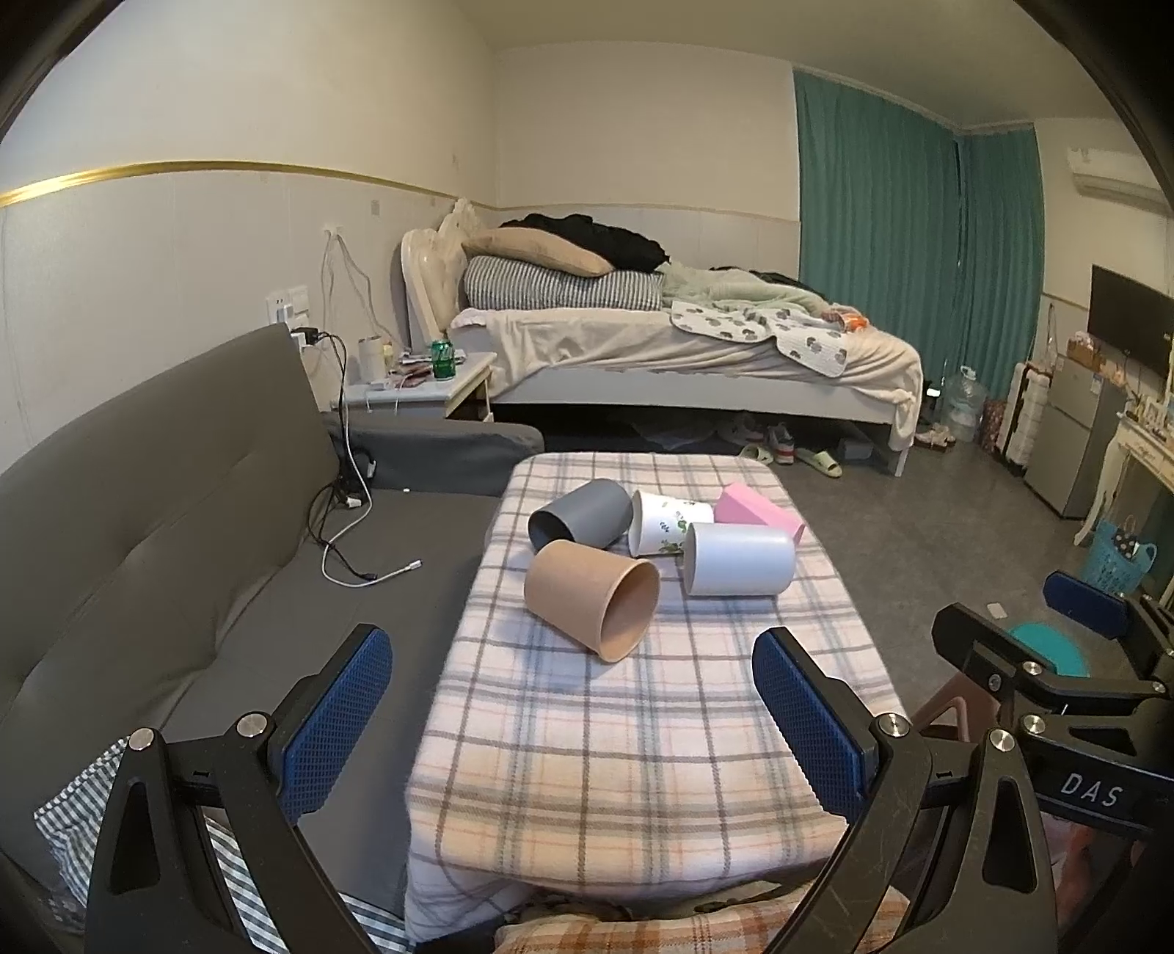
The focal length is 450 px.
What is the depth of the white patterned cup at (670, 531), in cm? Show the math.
Real size ≈ 6.0 cm
Endpoints: (668, 555), (674, 498)
Size in the image = √((674 − 668)² + (555 − 498)²) = 57 px
Distance from the camera = focal length × real size / size in the image = 450 × 6.0 / 57 = 47.4 cm
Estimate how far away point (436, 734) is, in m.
0.30
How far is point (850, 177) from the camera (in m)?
2.12
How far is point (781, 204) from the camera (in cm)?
234.2
